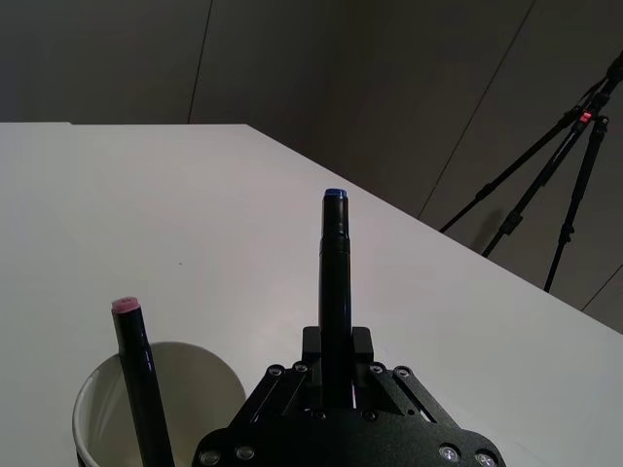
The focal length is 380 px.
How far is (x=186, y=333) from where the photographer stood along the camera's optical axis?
37.8cm

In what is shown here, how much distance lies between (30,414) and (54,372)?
36 millimetres

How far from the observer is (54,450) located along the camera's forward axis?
272mm

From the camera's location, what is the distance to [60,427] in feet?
0.931

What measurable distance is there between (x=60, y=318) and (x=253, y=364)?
18.4 centimetres

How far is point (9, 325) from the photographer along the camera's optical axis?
334 mm

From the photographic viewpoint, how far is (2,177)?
47.6 centimetres

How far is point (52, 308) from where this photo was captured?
0.357 m

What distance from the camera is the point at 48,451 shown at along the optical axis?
0.270 meters

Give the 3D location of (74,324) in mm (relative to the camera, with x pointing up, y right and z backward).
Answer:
(-83, -221, -351)

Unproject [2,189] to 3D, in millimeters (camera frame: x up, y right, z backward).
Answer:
(56, -379, -461)

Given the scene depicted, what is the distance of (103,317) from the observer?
0.365m
